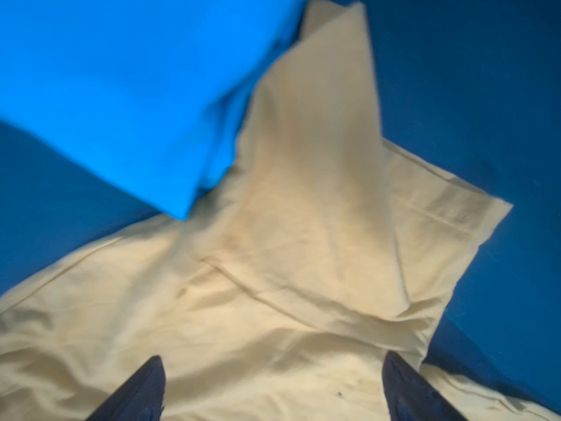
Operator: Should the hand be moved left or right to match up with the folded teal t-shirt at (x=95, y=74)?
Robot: Left, as far as I can tell.
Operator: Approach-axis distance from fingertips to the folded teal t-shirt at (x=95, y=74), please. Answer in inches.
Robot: Looks like 2.0 inches.
